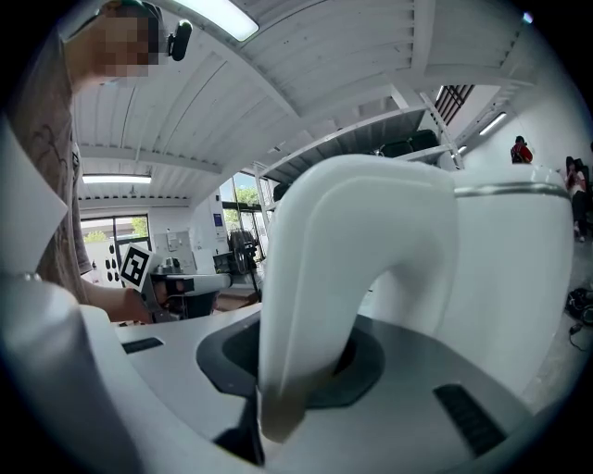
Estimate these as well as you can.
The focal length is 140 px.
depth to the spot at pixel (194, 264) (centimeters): 322
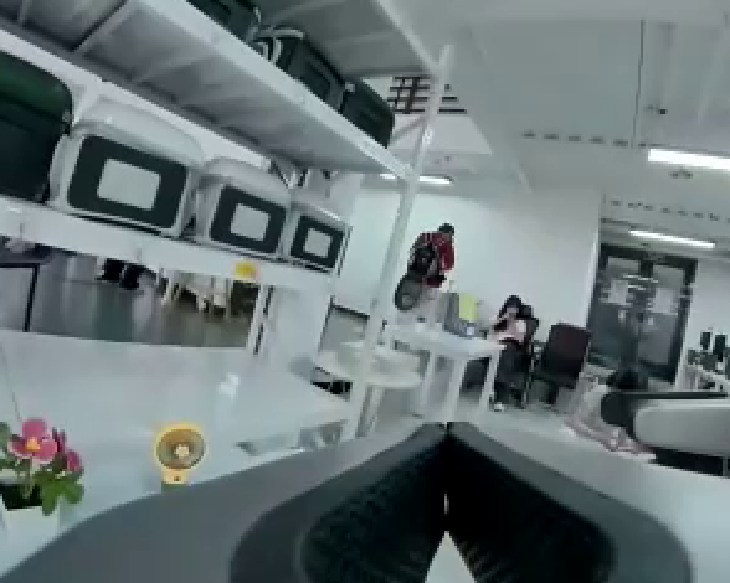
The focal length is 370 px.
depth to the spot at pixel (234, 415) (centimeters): 102
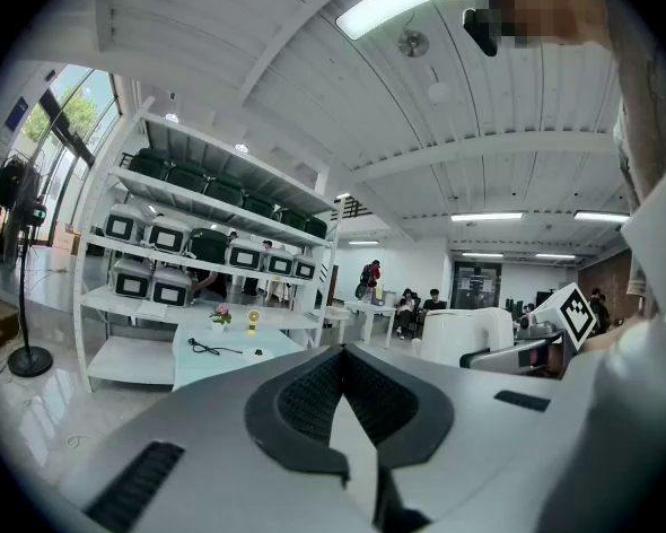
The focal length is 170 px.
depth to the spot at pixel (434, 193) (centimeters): 276
